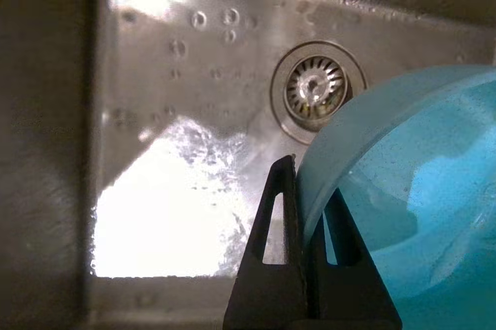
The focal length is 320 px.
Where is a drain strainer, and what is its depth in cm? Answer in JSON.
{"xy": [317, 77], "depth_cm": 35.9}
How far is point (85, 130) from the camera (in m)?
0.316
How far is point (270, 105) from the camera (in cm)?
35.7
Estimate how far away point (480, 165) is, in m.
0.152
